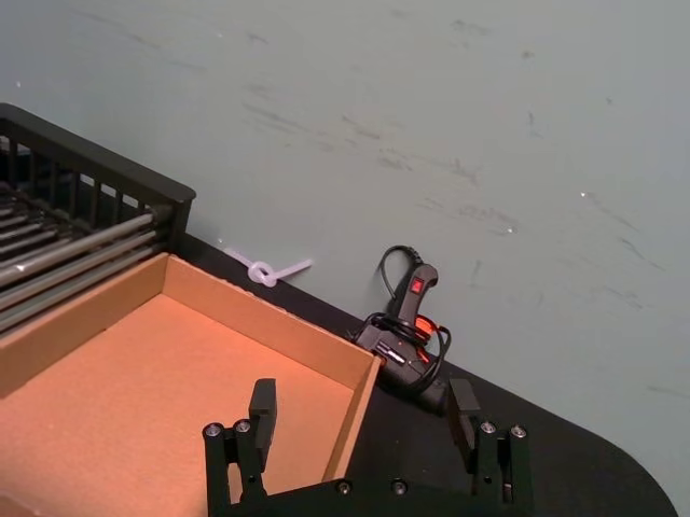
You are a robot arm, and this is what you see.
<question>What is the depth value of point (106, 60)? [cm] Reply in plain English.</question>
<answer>The estimated depth of point (106, 60) from the camera is 43.6 centimetres.</answer>
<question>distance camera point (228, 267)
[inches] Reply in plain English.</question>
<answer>Seen from the camera, point (228, 267) lies at a depth of 17.7 inches.</answer>
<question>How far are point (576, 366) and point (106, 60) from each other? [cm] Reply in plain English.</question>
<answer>From point (576, 366) to point (106, 60) it is 56.4 centimetres.</answer>
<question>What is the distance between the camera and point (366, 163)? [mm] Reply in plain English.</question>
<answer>The distance between the lens and point (366, 163) is 393 millimetres.</answer>
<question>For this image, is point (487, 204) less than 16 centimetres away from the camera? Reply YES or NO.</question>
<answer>NO.</answer>
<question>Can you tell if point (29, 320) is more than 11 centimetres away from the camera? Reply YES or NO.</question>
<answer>YES.</answer>
